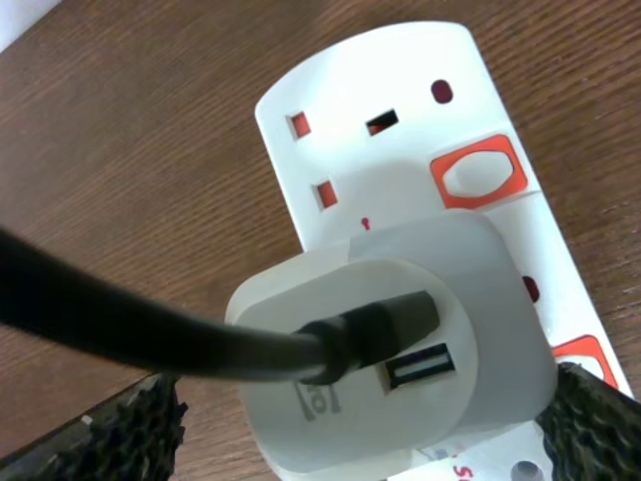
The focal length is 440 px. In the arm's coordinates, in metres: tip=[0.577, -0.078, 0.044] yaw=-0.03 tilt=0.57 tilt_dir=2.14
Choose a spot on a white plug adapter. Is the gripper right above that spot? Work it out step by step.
White plug adapter: pixel (353, 429)
Where the gripper would land: (355, 398)
Error right in the image ≈ 0.003 m
Error up in the image ≈ -0.002 m
Image right, in the arm's axes = (cos(yaw), sin(yaw)) = (cos(-0.03), sin(-0.03)) = (1.000, -0.030)
Image up, in the arm's axes = (-sin(yaw), cos(yaw)) = (0.030, 1.000)
Move = error right · image right + error up · image up = 0.003 · (1.000, -0.030) + (-0.002) · (0.030, 1.000) = (0.003, -0.002) m
Target = tip + move = (0.577, -0.078) + (0.003, -0.002) = (0.580, -0.080) m
Distance to move = √(0.003² + (-0.002)²) = 0.004 m
Lined up (within 0.02 m)? 0.004 < 0.02, so yes
